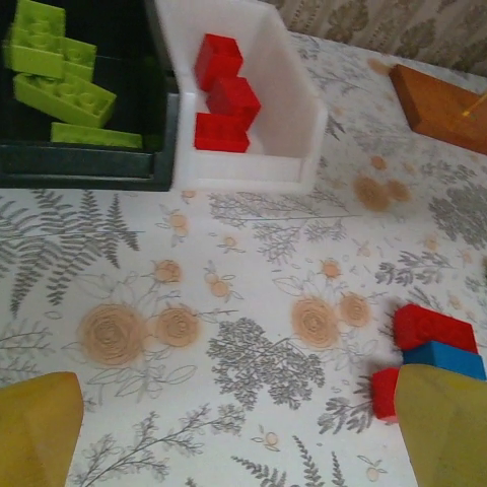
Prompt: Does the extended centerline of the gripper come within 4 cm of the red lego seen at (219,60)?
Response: no

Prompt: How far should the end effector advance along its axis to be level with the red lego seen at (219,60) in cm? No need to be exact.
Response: 32 cm or so.

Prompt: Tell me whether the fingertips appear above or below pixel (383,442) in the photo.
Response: The fingertips appear above pixel (383,442) in the photo.

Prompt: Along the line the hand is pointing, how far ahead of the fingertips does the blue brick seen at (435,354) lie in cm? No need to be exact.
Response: Approx. 15 cm.

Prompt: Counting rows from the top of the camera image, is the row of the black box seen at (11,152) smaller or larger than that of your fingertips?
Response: The row number is smaller for the black box seen at (11,152).

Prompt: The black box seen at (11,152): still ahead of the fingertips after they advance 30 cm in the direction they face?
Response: no

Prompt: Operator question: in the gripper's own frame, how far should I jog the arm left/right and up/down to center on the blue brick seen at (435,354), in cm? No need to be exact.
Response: It's 15 cm to the right and 12 cm down in the gripper's frame.

